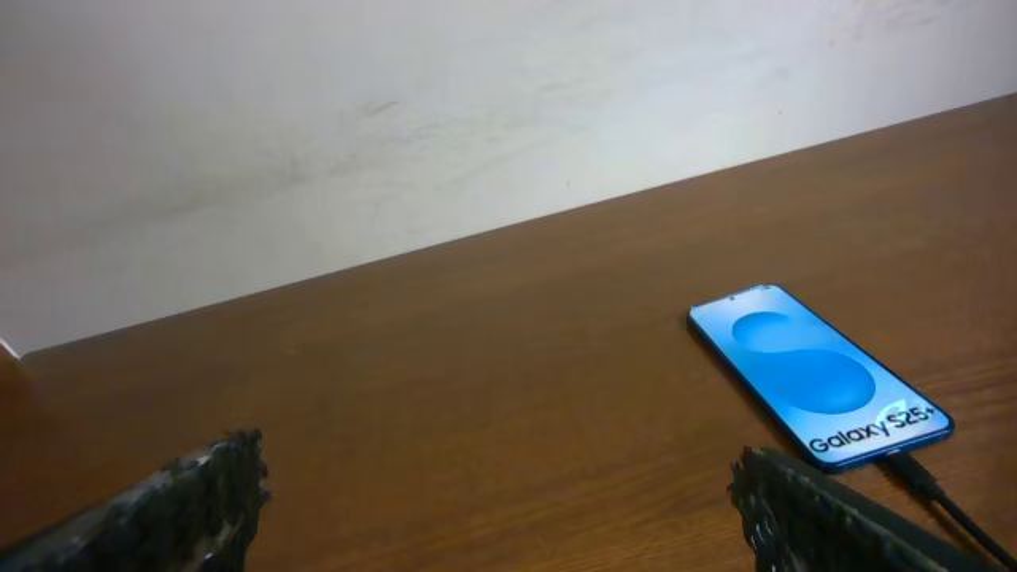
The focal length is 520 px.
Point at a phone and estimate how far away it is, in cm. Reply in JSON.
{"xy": [855, 415], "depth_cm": 28.1}
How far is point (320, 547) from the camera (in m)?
0.297
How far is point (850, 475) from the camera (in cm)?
26.2
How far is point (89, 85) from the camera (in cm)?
50.9
